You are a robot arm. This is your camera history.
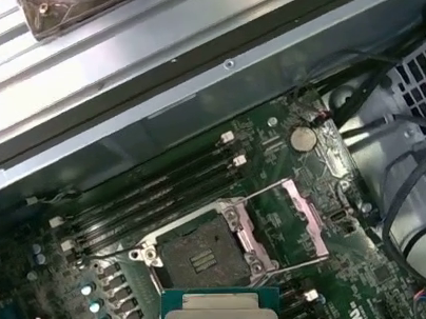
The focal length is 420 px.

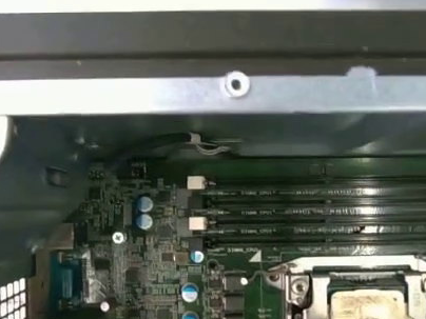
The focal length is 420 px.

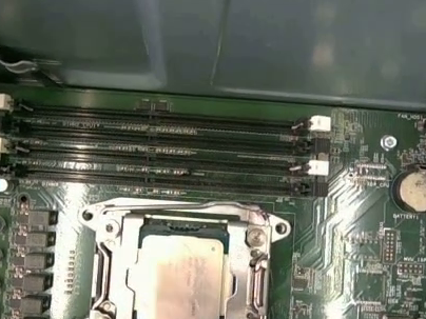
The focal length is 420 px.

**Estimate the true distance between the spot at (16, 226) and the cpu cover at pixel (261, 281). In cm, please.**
12 cm

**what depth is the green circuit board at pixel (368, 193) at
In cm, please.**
21 cm

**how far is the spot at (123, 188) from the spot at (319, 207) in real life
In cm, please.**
10 cm

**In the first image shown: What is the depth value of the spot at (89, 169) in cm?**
30 cm

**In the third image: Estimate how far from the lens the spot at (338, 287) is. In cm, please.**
20 cm

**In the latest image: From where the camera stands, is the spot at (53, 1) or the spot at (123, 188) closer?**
the spot at (53, 1)

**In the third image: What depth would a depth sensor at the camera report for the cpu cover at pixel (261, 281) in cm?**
19 cm

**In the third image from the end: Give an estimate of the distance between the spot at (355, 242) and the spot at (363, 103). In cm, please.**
12 cm

